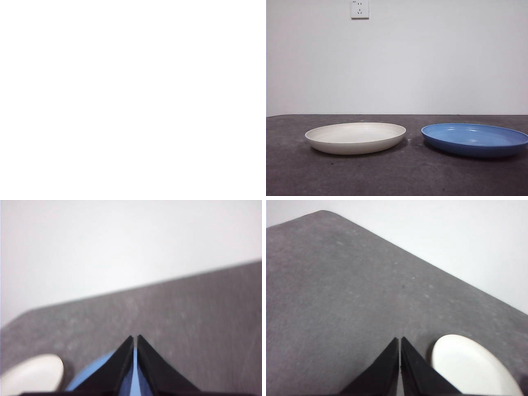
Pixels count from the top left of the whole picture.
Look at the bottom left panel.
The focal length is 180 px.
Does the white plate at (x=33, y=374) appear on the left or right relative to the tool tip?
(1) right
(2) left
2
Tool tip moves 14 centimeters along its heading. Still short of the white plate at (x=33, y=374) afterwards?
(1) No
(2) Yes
2
